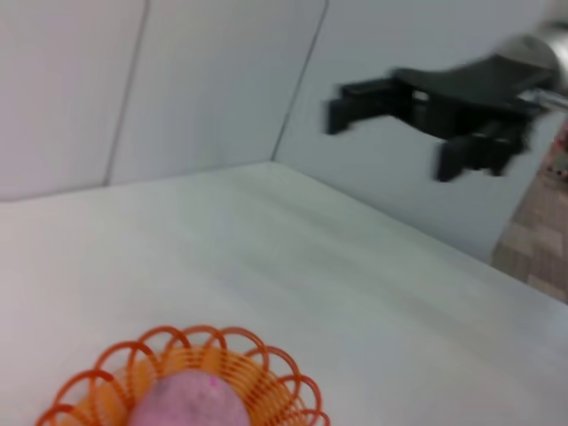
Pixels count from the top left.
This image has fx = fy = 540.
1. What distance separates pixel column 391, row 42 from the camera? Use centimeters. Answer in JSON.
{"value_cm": 80}
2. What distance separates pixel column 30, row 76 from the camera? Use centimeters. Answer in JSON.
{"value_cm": 44}
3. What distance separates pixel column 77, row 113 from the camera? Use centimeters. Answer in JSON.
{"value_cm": 50}
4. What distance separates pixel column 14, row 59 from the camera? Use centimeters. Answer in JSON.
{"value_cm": 42}
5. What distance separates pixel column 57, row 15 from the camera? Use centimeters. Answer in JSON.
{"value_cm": 43}
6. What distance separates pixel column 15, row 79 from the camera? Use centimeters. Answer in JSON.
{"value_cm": 43}
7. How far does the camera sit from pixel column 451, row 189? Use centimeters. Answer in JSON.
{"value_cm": 81}
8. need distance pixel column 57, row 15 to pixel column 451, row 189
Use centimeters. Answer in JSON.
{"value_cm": 58}
